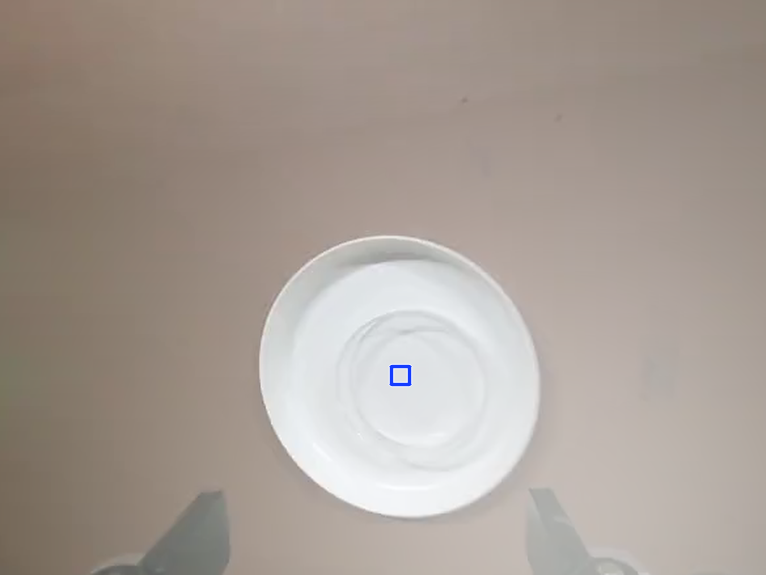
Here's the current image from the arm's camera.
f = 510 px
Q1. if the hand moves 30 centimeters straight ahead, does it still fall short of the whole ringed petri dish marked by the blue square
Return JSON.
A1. {"estimate": false}

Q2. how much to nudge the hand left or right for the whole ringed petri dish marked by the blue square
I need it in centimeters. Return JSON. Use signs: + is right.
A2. {"right_cm": 0.2}

